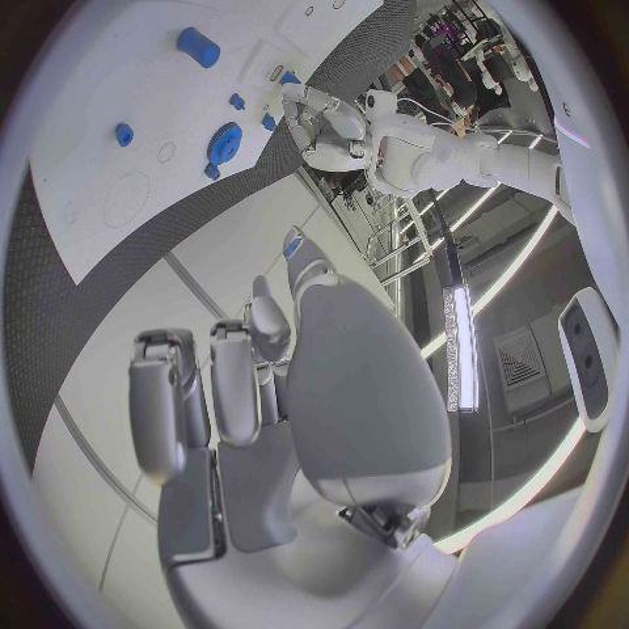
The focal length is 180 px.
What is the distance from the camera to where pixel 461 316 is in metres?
0.490

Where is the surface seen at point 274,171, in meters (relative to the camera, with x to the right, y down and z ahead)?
(-0.115, -0.386, 0.513)

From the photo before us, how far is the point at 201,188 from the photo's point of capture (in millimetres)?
247

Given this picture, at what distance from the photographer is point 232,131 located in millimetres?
187

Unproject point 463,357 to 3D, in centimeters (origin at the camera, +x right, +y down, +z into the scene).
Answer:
(51.6, 11.4, 45.3)

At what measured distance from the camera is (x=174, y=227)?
0.260 m

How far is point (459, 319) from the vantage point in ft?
1.624

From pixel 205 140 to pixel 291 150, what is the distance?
0.386 metres

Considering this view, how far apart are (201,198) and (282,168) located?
1.248 feet

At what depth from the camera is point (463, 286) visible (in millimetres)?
509

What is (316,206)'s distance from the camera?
4.424ft

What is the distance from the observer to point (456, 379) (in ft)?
1.462

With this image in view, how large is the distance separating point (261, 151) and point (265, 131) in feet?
0.196

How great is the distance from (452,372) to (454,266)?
331 millimetres

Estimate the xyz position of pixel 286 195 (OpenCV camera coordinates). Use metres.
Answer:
(-0.163, -0.687, 1.163)

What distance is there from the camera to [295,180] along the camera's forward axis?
117.9 cm

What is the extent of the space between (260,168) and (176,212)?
0.261 metres
